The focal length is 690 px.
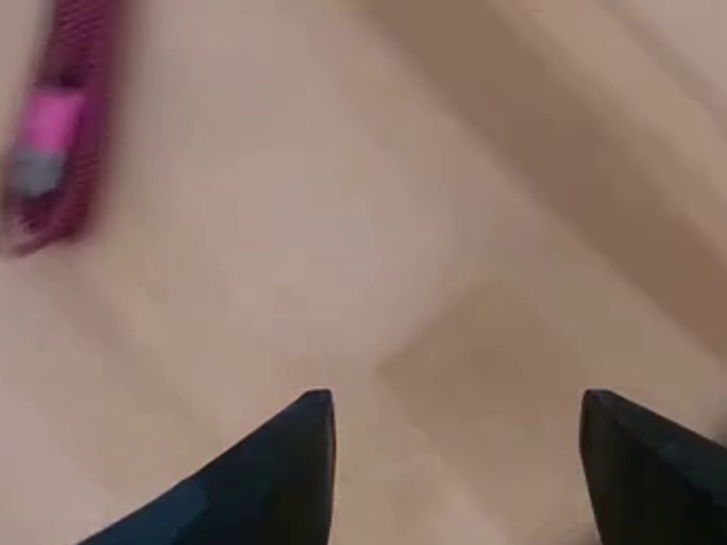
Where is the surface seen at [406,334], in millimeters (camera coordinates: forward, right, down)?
(195, 13, 18)

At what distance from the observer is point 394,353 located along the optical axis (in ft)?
0.643

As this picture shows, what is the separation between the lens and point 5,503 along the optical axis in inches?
8.76

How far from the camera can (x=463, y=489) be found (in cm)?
19.3

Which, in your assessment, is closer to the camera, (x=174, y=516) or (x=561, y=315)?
(x=174, y=516)

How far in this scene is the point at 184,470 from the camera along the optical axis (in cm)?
21.0

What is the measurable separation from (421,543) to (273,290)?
0.281 ft

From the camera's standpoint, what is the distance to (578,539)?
18.6 cm

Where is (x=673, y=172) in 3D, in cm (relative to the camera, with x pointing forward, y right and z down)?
(18.0, 8.4, -2.7)

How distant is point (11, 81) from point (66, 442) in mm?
113

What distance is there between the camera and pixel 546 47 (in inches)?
7.32

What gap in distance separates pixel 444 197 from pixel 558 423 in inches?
2.80

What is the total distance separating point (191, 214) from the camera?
0.208 metres

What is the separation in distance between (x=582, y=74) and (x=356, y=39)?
64 millimetres

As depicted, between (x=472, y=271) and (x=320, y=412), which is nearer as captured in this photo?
(x=320, y=412)

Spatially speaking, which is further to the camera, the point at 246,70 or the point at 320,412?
the point at 246,70

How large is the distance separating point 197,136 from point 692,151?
0.140 m

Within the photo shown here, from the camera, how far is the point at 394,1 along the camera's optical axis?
0.194 metres

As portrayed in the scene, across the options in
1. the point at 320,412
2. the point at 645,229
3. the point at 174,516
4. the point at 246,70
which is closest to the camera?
the point at 174,516

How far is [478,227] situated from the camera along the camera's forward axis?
0.625 feet

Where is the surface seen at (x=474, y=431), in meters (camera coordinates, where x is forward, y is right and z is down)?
(0.192, 0.032, 0.046)

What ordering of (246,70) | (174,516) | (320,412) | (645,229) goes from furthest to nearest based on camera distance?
(246,70) → (645,229) → (320,412) → (174,516)

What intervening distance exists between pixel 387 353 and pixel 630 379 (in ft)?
0.224
